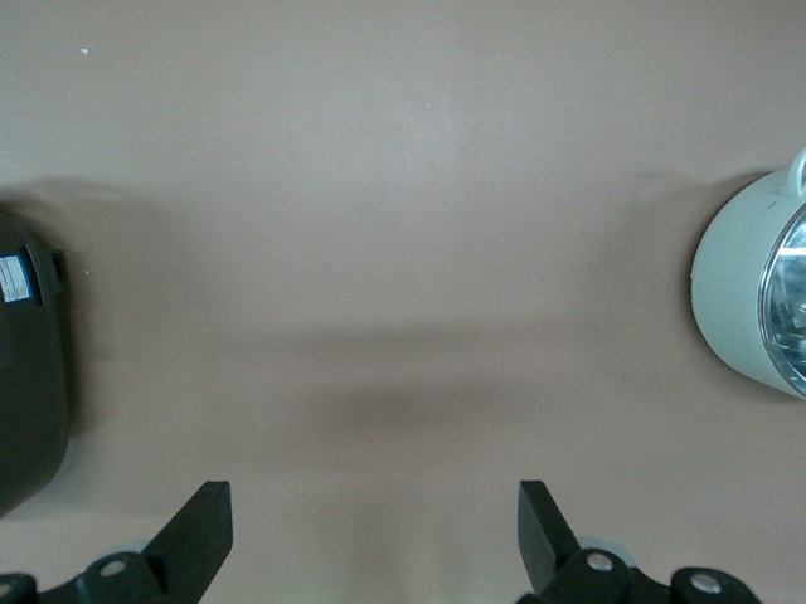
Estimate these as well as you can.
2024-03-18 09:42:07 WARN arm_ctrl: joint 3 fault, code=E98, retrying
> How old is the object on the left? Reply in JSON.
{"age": null, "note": "can't tell from the photo"}
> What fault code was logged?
Code E98
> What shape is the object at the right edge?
Round, like a short cylinder
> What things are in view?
A black object with a white and blue label, a pale green pot-like object with a clear cover, and two black gripper fingers over a plain greyish surface.
> What's the spacing between the jaw tips and the pot located at (756, 302)? Measure in meters. Number only.
0.440
